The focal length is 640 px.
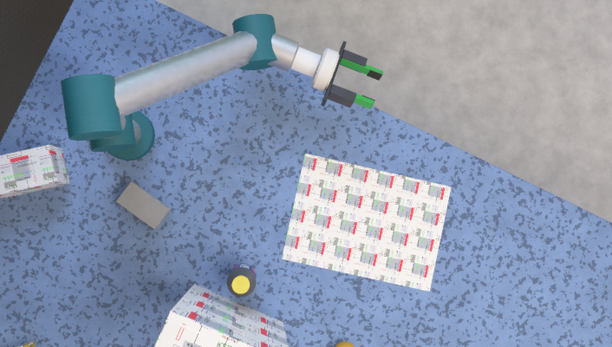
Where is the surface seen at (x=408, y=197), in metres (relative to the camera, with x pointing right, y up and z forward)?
(0.203, -0.047, 1.261)

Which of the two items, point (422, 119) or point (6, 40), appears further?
point (422, 119)

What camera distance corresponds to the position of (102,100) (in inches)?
34.73

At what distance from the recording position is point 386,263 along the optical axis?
1250mm

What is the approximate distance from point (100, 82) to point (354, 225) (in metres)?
0.57

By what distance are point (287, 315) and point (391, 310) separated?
0.666ft

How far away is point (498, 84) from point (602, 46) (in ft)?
1.16

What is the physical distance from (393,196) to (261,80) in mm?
345

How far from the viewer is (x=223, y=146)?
1241 mm

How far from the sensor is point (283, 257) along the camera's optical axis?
4.057 feet

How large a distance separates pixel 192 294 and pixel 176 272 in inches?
5.43

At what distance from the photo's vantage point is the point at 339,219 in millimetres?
1249

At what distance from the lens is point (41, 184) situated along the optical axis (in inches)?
44.73

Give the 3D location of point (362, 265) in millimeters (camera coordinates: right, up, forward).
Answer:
(111, -180, 1247)

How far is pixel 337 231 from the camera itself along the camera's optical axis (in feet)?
4.09

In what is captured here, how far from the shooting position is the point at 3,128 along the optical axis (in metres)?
1.49

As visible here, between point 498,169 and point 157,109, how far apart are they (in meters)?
0.68

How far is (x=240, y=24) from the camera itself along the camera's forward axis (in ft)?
3.62

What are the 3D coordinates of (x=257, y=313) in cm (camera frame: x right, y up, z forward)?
(-9.2, -26.2, 119.3)
